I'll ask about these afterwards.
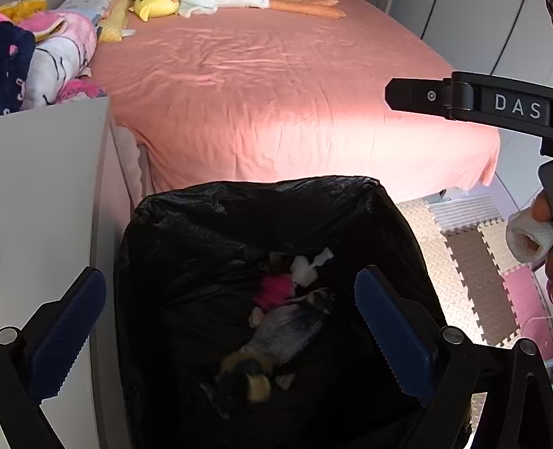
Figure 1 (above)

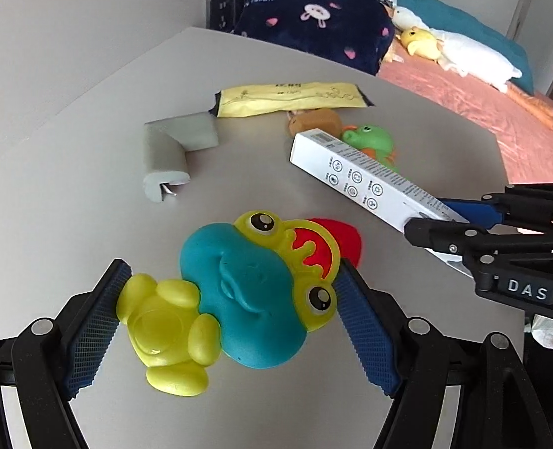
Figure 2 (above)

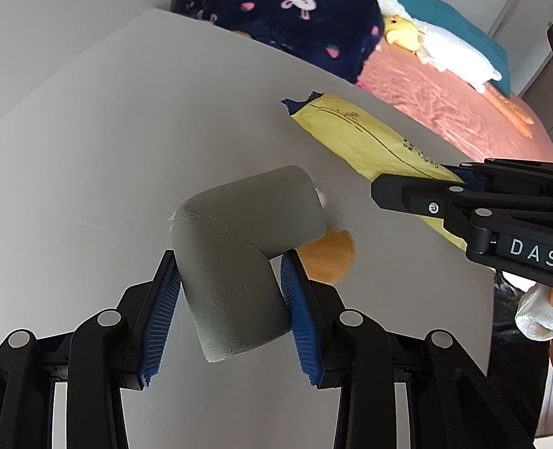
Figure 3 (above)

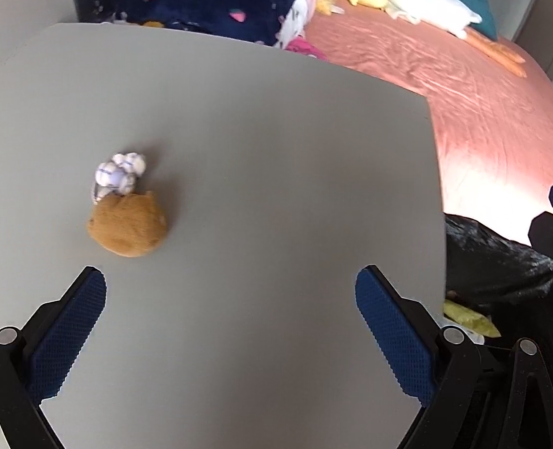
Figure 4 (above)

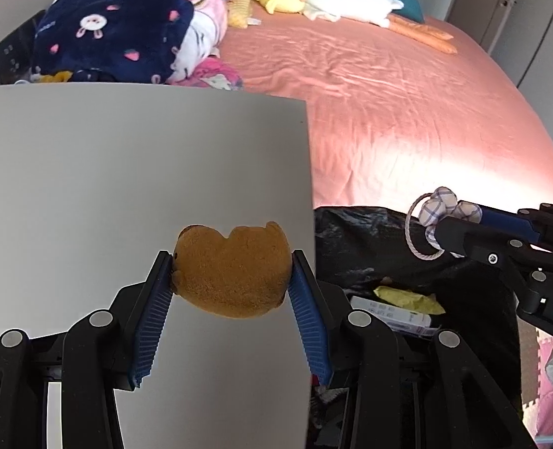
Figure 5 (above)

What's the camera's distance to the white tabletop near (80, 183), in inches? 8.6 inches
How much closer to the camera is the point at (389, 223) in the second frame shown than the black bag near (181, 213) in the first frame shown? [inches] 4.5 inches
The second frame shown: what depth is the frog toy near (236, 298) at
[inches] 3.7 inches
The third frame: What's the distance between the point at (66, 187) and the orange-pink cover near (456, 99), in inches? 53.2 inches
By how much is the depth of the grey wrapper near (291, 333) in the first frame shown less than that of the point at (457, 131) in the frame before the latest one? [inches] 12.1 inches
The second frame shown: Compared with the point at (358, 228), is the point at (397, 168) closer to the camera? no
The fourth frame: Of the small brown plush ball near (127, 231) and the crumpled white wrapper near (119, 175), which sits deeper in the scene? the crumpled white wrapper
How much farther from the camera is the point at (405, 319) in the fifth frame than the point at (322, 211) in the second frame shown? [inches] 8.8 inches
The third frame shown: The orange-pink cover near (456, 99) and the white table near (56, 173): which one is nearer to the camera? the white table
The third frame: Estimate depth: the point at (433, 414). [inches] 2.2 inches
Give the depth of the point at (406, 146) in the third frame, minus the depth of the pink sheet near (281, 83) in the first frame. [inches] -27.1 inches
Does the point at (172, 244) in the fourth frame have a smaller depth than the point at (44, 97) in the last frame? yes
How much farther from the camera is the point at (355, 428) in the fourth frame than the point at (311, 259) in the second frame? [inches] 1.0 inches
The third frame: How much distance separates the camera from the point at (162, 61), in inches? 9.9 inches
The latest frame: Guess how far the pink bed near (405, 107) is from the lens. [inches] 33.5 inches
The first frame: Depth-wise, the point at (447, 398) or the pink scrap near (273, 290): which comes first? the point at (447, 398)
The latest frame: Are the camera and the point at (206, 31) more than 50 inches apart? no
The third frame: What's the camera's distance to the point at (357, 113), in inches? 6.0 inches
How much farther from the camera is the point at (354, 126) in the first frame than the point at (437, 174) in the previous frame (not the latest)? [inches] 22.6 inches
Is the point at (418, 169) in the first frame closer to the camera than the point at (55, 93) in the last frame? no
